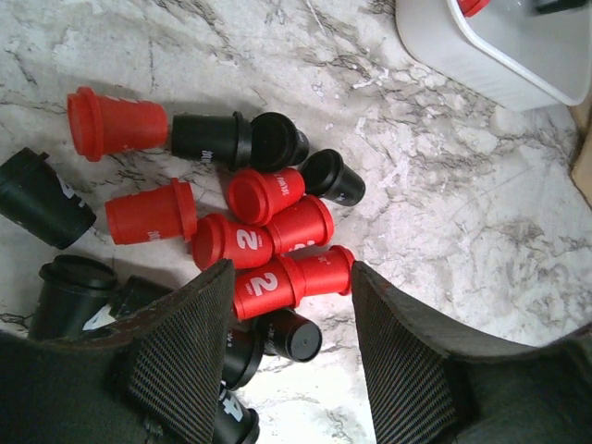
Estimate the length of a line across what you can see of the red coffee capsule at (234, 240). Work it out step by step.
Physical size ≈ 4.7 cm
Edges: (191, 242), (271, 240)
Apparent size = √((271 - 191)² + (242 - 240)²) = 80 px
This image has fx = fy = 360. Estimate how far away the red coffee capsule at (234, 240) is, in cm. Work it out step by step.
Distance = focal length · physical size / apparent size = 360 · 4.7 / 80 = 21.1 cm
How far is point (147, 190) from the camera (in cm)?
21.2
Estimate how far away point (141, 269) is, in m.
0.208
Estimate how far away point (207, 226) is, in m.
0.202
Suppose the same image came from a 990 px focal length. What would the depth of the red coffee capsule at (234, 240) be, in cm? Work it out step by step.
Distance = focal length · physical size / apparent size = 990 · 4.7 / 80 = 58.2 cm
